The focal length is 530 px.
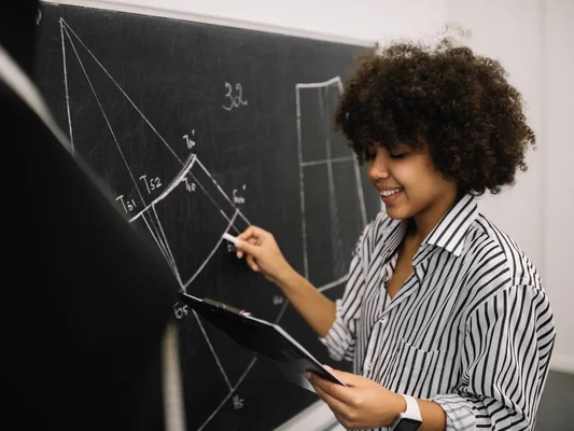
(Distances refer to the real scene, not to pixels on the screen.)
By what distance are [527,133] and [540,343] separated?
44 cm

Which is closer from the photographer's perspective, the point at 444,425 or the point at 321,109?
the point at 444,425

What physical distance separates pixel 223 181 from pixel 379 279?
425 mm

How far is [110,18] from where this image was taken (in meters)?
0.99

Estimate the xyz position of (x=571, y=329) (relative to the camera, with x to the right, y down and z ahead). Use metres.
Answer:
(1.37, 0.55, 2.56)

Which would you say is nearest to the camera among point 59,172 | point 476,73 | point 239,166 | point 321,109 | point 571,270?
point 59,172

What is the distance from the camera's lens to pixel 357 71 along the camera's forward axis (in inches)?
48.0

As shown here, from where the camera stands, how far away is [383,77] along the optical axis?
3.64 ft

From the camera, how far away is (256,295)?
4.45 ft

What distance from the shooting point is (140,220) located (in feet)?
3.42

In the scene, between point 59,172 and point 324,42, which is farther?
point 324,42

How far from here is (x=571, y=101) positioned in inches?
95.4

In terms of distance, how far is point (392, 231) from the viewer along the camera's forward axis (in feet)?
4.03

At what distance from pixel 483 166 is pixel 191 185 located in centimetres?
61

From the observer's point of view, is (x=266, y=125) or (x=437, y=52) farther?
(x=266, y=125)

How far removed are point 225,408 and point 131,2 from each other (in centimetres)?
91

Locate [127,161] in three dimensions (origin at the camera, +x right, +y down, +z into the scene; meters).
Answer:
(-0.31, -0.10, 1.03)

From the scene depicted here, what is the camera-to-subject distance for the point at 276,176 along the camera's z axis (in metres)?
1.41

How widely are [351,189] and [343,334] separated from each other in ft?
1.87

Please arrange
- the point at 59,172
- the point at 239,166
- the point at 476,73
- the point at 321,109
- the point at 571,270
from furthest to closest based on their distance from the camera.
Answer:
the point at 571,270
the point at 321,109
the point at 239,166
the point at 476,73
the point at 59,172

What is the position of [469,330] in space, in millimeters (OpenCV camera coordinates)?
(333, 210, 972)

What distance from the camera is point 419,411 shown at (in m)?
0.94

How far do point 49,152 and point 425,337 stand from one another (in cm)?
76
